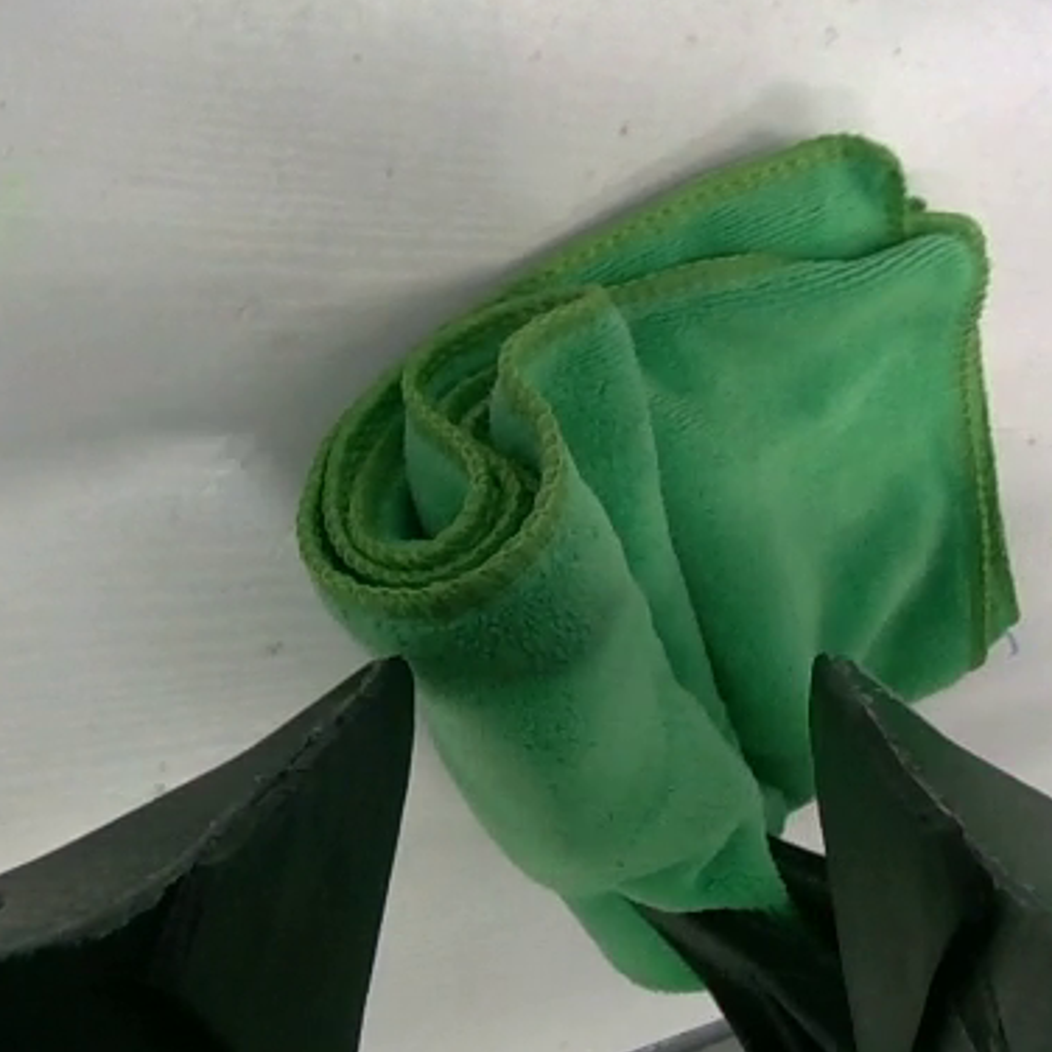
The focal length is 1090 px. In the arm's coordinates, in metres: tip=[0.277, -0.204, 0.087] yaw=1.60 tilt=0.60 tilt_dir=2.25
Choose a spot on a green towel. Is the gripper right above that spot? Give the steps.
Green towel: at (692, 465)
Going straight down, the gripper lands at: (561, 604)
Offset right in the image ≈ 0.047 m
Offset up in the image ≈ -0.007 m (as if seen from straight overhead; perspective puts the point's pixel above the landing spot)
Image right, in the arm's axes = (cos(yaw), sin(yaw)) = (cos(1.60), sin(1.60)) = (-0.029, 1.000)
Image up, in the arm's axes = (-sin(yaw), cos(yaw)) = (-1.000, -0.029)
Move = offset right × image right + offset up × image up = 0.047 × (-0.029, 1.000) + (-0.007) × (-1.000, -0.029) = (0.006, 0.047) m
New position = tip + move = (0.277, -0.204) + (0.006, 0.047) = (0.283, -0.157) m
Distance to move = √(0.006² + 0.047²) = 0.047 m
Lined up (within 0.02 m)? 0.047 ≥ 0.02, so no
